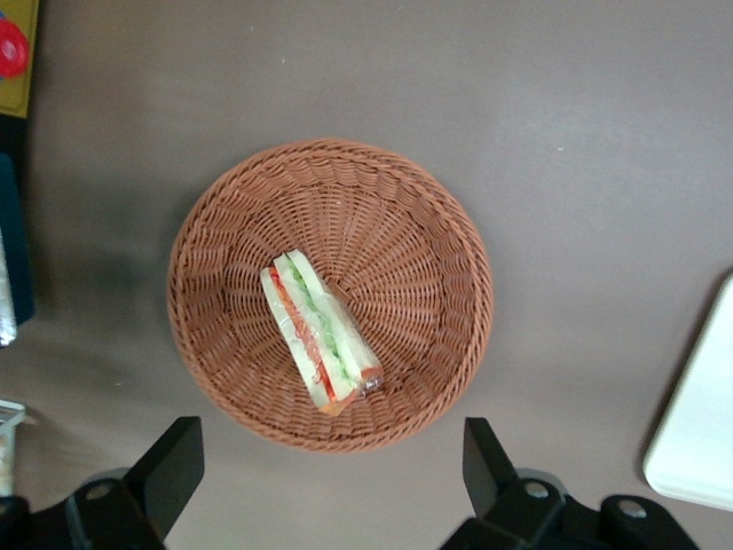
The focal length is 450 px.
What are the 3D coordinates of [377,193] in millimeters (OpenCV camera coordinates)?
(7, -82, 413)

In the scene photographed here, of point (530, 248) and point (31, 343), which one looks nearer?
point (530, 248)

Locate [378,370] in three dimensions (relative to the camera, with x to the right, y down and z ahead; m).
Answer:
(0.008, 0.080, 0.399)

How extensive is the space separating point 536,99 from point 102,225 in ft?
1.43

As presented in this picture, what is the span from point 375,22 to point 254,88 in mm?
123

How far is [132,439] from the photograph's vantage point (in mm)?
500

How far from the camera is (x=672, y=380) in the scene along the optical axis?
1.524 ft

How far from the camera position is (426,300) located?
43.7 cm

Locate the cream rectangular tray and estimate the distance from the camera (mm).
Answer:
(699, 435), 474 mm

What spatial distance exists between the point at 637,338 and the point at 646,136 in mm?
199

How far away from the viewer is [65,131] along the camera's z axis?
42.0cm

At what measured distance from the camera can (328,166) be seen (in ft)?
1.26

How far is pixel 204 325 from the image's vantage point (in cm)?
42.9

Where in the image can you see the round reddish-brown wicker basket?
(229, 229)

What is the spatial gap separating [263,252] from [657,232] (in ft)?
1.25

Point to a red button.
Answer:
(12, 52)

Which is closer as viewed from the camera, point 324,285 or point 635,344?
point 324,285

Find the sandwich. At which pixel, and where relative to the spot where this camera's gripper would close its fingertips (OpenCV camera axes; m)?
(321, 334), offset (-0.028, -0.009, 0.203)

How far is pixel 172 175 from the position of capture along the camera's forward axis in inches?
16.84

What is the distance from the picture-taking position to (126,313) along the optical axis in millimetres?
463

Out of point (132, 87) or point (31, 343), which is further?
point (31, 343)
